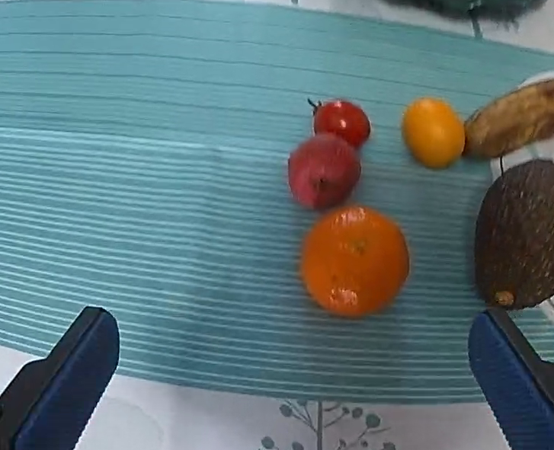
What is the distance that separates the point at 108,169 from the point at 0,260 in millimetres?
75

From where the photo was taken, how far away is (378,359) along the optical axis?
20.2 centimetres

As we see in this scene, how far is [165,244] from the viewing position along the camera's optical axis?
21.7 cm

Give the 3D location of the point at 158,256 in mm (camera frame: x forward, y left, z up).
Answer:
(214, 55, -15)

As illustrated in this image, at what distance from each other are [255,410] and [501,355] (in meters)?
0.125

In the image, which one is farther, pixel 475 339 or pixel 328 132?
pixel 328 132

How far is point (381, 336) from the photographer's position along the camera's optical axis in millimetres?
206

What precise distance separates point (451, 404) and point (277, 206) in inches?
4.97

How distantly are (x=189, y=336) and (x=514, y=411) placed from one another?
0.146 m

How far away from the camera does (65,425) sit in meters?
0.084

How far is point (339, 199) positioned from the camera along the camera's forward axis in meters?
0.213

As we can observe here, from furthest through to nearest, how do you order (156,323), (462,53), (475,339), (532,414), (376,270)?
(462,53), (156,323), (376,270), (475,339), (532,414)

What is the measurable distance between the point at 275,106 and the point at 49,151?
127mm

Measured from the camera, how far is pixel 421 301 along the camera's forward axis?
21.3 centimetres

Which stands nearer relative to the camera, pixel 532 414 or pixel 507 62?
pixel 532 414

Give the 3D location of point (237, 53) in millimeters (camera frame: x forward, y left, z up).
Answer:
(261, 24, 100)

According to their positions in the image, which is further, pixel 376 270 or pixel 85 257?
pixel 85 257

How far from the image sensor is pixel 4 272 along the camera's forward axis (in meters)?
0.207

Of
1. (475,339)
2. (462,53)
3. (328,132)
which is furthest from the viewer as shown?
(462,53)

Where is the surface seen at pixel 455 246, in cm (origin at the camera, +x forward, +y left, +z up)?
(22.3, -8.9, -1.2)

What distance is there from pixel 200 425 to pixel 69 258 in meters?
0.100

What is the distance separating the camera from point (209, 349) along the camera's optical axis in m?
0.201

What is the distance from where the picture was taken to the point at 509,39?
28.1 cm
